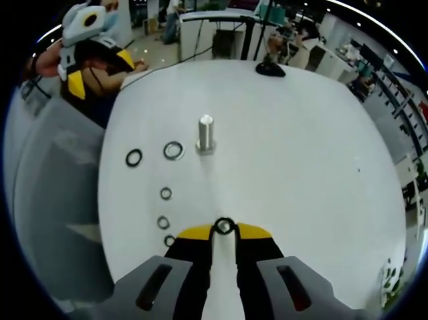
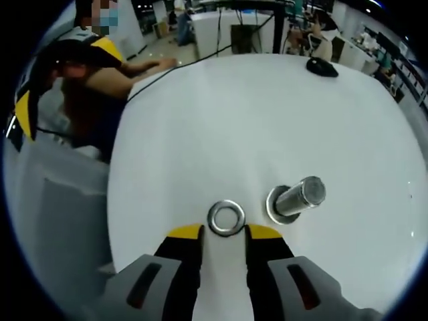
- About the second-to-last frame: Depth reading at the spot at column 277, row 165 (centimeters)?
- Around 22.8 centimetres
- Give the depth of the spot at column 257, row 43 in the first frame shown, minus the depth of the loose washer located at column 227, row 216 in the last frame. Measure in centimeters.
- 124.3 centimetres
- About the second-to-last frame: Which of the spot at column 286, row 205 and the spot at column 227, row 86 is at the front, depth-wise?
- The spot at column 286, row 205
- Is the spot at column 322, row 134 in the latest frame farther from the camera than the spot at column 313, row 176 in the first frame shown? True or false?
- False
